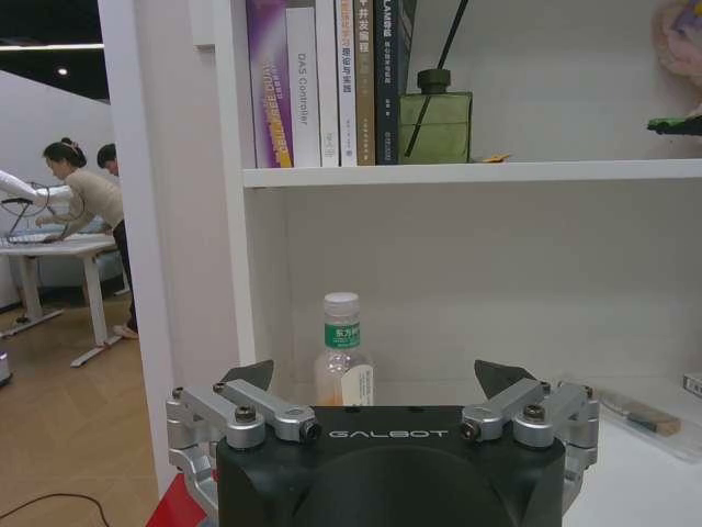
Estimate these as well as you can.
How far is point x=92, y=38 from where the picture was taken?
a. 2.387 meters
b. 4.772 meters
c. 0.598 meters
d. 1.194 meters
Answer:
b. 4.772 meters
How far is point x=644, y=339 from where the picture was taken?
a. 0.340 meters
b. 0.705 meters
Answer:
b. 0.705 meters
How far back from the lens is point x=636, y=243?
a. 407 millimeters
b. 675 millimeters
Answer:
b. 675 millimeters
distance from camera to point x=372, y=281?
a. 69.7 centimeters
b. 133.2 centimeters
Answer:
a. 69.7 centimeters
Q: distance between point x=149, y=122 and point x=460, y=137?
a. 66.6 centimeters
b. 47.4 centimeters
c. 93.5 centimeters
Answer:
b. 47.4 centimeters
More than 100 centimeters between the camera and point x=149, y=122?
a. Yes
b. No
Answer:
b. No
